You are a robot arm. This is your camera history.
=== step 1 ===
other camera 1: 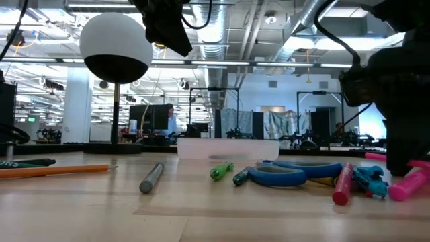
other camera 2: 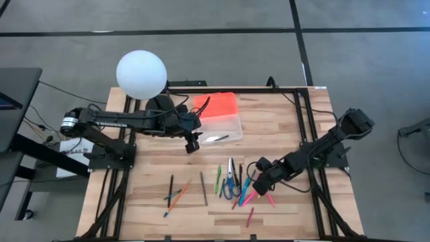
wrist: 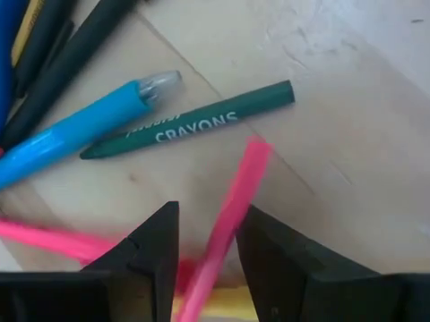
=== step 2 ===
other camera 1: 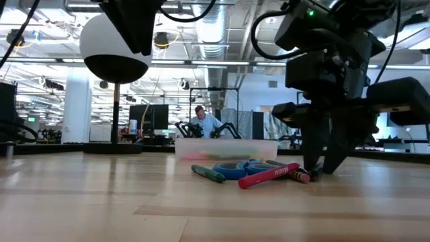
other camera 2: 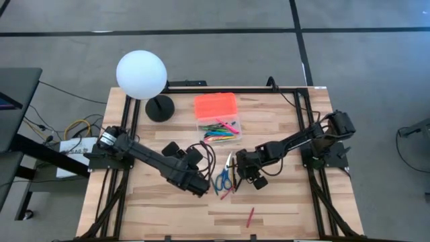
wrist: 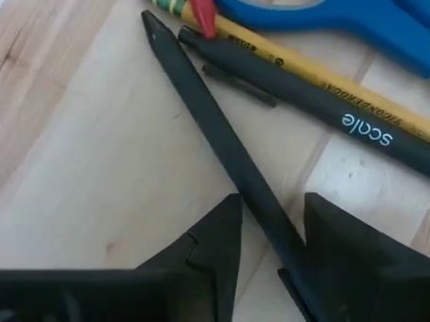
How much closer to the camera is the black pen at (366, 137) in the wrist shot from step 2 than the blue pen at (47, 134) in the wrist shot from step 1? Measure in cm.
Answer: 3 cm.
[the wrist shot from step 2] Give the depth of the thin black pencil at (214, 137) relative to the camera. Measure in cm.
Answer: 10 cm.
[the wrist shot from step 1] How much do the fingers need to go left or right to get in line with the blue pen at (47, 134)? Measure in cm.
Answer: Left: 7 cm.
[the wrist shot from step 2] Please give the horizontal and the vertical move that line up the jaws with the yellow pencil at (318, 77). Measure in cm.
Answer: Right: 1 cm, then up: 4 cm.
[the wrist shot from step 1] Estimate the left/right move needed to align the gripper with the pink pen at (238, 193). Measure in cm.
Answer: Right: 1 cm.
